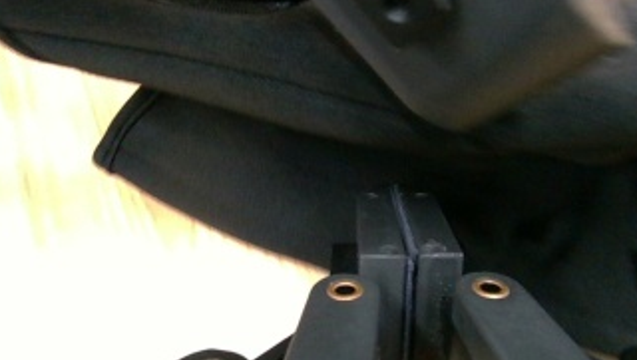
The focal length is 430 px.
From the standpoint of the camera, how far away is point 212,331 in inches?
4.58

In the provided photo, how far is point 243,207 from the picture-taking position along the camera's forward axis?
121 millimetres

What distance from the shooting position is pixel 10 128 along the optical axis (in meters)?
0.161

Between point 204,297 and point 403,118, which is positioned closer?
point 403,118

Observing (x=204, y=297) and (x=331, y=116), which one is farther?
(x=204, y=297)

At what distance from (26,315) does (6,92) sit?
3.52 inches

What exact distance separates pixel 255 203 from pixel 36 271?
69 mm

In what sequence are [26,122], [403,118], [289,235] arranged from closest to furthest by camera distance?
[403,118] < [289,235] < [26,122]

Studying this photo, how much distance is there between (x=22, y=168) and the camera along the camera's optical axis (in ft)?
0.498

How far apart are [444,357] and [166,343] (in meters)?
0.076

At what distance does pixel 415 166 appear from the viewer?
0.119m

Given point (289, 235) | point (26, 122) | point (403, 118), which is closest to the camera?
point (403, 118)

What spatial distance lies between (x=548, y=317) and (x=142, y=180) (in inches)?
4.42

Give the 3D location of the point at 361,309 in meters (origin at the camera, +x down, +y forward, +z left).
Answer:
(0.019, 0.064, -0.007)

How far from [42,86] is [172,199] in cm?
8.5

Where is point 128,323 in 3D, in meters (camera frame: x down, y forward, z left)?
(0.039, 0.121, 0.051)

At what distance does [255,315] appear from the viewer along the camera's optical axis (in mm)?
112

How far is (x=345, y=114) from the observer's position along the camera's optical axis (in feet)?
0.305

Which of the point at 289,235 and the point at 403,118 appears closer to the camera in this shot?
the point at 403,118

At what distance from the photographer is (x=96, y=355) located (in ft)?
0.385

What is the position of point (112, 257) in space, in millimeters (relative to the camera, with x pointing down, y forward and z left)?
(23, 132, 60)

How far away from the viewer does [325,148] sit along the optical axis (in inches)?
5.09

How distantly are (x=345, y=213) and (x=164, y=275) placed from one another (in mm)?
56
